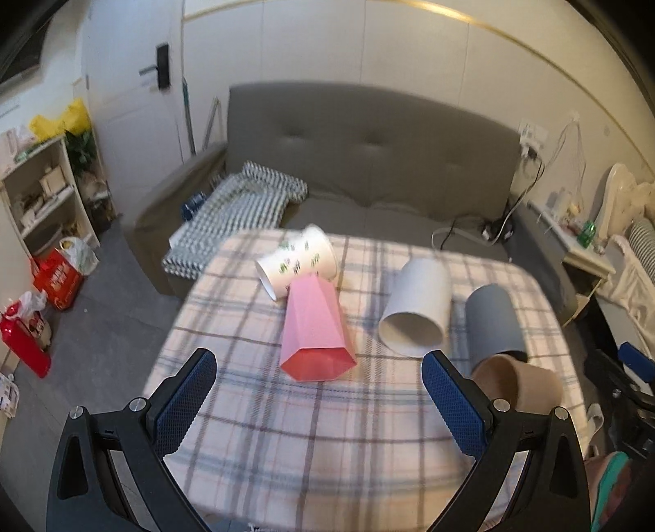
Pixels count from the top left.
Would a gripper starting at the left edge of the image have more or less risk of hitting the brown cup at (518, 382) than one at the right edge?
less
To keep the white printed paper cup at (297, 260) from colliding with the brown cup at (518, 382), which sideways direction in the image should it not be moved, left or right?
right
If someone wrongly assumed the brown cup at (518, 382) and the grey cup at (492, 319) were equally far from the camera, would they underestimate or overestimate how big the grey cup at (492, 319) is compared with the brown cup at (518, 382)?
underestimate
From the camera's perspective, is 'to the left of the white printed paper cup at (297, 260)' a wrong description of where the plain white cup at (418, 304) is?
yes
